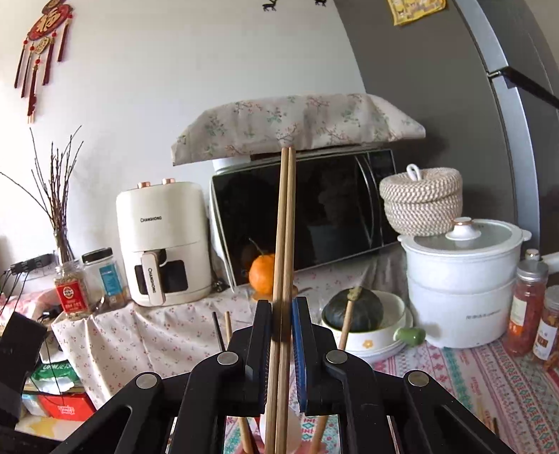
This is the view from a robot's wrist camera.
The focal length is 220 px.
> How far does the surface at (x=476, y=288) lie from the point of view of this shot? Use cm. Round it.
About 30 centimetres
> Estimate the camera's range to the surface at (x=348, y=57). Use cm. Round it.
About 93 centimetres
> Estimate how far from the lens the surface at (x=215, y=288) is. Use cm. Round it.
About 65 centimetres
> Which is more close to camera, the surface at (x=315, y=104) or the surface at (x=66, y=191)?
The surface at (x=315, y=104)
